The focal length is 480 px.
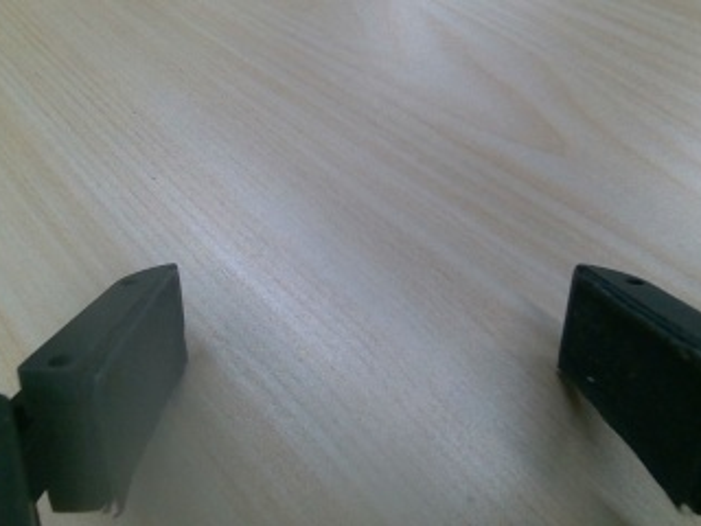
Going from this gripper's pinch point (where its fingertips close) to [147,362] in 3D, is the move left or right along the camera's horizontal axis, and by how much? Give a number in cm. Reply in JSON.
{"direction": "left", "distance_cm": 3.6}

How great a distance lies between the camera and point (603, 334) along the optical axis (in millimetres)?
78

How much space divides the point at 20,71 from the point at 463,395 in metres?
0.16

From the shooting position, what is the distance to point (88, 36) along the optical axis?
0.498ft

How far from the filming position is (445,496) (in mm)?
91

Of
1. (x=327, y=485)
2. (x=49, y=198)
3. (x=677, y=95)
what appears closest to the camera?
(x=327, y=485)

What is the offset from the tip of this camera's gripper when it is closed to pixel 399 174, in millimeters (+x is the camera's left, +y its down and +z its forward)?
(-9, -30, 15)

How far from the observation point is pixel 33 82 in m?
0.14

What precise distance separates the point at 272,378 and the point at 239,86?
3.52 inches

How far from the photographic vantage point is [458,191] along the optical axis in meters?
0.12

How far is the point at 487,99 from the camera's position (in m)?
0.14

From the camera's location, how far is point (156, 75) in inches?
5.65

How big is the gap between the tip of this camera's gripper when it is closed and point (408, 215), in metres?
0.02

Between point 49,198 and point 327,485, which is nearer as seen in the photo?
point 327,485

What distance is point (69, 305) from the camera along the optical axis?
10.7 cm

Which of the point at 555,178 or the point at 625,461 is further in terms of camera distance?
the point at 555,178

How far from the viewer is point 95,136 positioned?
0.431 feet

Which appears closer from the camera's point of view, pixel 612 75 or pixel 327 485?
pixel 327 485

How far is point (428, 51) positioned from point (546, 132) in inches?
1.78

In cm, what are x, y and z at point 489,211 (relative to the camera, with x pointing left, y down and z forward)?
(-3.5, -1.3, 12.2)

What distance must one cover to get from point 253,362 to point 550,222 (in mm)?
80

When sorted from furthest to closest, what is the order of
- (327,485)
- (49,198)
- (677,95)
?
(677,95), (49,198), (327,485)

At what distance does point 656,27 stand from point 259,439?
0.17m

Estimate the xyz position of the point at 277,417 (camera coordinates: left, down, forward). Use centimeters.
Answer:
(1.5, 3.2, 9.7)

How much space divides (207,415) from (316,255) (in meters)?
0.04

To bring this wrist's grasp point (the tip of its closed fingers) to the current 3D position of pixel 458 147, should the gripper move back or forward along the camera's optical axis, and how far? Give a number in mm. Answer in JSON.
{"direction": "forward", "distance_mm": 19}

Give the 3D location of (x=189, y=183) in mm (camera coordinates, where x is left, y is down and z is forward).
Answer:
(43, -21, 124)
